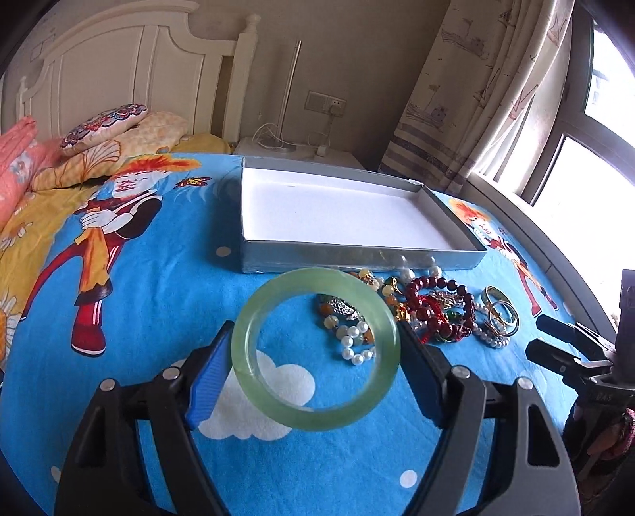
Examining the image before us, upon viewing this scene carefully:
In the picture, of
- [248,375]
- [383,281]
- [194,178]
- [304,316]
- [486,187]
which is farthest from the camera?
[486,187]

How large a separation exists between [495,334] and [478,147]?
1.962ft

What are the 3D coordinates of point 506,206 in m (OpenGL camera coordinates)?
(0.511, 0.149, -0.504)

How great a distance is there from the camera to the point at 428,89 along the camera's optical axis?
653mm

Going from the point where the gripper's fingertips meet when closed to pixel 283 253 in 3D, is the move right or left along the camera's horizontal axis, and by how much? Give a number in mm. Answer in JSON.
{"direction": "left", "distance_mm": 24}

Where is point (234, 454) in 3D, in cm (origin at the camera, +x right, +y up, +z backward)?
(-4.3, -9.9, -9.2)

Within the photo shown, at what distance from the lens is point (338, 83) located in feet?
2.765

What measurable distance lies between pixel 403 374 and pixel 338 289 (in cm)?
9.1

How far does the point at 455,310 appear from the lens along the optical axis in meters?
0.209

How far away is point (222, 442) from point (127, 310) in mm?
108

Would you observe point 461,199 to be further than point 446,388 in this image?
Yes

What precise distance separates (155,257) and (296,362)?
0.461 ft

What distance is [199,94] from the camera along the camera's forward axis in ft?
2.436

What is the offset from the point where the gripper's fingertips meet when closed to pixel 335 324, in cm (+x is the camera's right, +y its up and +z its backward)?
(1.3, -0.9, -3.5)

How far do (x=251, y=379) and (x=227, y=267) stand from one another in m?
0.110

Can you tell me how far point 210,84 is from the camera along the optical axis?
729mm

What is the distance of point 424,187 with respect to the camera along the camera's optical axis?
369 millimetres

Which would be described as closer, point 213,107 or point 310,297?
point 310,297

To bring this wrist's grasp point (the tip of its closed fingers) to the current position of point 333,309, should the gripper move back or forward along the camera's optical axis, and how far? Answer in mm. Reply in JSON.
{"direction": "forward", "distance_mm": 37}

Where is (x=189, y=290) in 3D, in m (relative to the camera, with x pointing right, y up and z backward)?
(-0.092, -0.021, -0.160)

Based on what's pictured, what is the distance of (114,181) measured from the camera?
0.768 ft

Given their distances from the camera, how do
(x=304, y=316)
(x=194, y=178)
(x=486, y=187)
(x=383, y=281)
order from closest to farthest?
(x=304, y=316) < (x=383, y=281) < (x=194, y=178) < (x=486, y=187)

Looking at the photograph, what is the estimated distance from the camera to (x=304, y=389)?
0.428 feet

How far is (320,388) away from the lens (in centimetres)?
13.3

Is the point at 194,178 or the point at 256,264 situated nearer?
the point at 256,264

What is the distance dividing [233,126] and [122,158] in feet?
1.671

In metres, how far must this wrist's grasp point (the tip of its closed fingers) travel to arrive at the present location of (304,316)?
0.041
